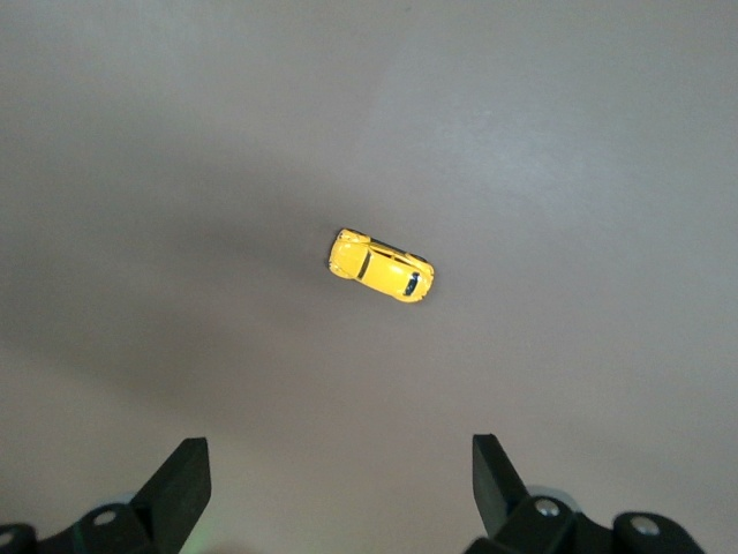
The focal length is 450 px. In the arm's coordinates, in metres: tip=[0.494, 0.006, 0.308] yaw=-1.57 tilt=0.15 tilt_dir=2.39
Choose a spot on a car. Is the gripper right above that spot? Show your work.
Car: at (381, 266)
Spot straight below the gripper: (386, 279)
Gap right in the image ≈ -0.006 m
Gap up in the image ≈ 0.012 m
Image right, in the arm's axes = (cos(yaw), sin(yaw)) = (cos(-1.57), sin(-1.57)) = (0.001, -1.000)
Image up, in the arm's axes = (-sin(yaw), cos(yaw)) = (1.000, 0.001)
Move = gap right × image right + gap up × image up = -0.006 × (0.001, -1.000) + 0.012 × (1.000, 0.001) = (0.012, 0.006) m
Goal = tip + move = (0.494, 0.006) + (0.012, 0.006) = (0.506, 0.012) m
Distance to move = √(0.012² + 0.006²) = 0.013 m
Lined up (within 0.02 m)? 0.013 < 0.02, so yes
